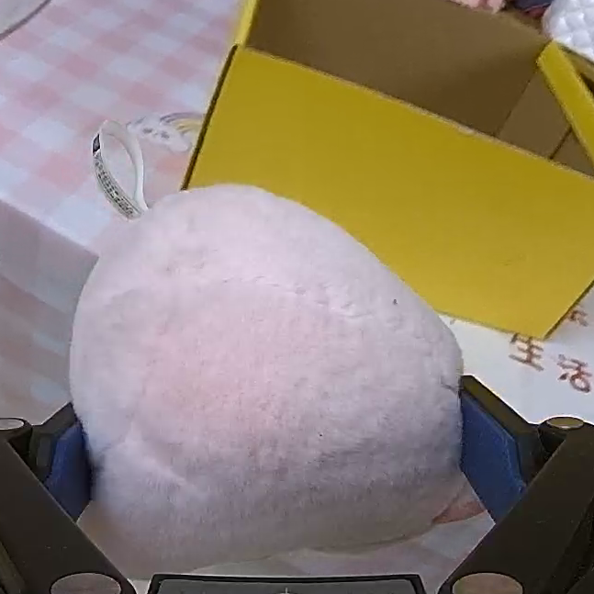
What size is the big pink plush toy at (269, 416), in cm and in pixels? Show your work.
Actual size ≈ 7.2 cm
Opposite edges: (242, 185), (286, 556)
Size in pixels = √((286 − 242)² + (556 − 185)²) = 374 px
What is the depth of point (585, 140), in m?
0.418
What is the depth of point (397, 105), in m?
0.310
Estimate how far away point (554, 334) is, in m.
0.423
